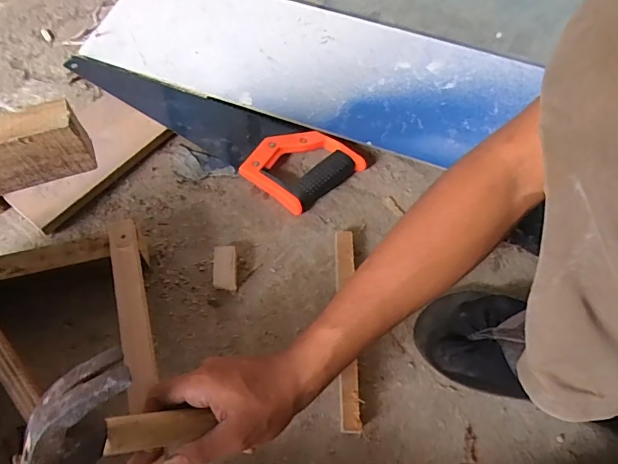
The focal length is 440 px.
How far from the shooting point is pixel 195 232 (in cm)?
53.9

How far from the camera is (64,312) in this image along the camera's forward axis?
47.1 cm

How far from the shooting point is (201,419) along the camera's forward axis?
1.142 feet

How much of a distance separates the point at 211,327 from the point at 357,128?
0.328 m

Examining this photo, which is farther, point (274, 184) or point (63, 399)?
point (274, 184)

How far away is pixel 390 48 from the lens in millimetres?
679

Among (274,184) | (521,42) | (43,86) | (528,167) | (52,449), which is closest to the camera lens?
(52,449)

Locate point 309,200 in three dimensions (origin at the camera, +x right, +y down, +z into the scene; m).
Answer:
(0.000, -0.040, 0.561)

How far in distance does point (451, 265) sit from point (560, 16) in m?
0.531

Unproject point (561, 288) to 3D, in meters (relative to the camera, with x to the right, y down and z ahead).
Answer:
(0.145, 0.032, 0.262)

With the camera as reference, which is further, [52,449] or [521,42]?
[521,42]

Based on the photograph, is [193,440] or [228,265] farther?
[228,265]

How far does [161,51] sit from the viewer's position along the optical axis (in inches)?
24.59

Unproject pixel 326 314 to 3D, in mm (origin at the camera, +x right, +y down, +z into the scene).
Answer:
(15, 71, 380)

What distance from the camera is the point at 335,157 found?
1.944ft

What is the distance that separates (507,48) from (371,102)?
0.845 feet

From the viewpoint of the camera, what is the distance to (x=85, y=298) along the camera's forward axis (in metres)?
0.480

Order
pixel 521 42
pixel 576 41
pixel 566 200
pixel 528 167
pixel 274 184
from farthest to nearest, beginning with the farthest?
pixel 521 42
pixel 274 184
pixel 528 167
pixel 566 200
pixel 576 41

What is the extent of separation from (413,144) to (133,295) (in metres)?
0.408

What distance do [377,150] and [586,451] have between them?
1.355 ft

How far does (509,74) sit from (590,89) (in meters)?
0.567

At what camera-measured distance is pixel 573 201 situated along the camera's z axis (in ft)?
0.699

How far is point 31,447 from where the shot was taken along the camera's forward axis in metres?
0.274
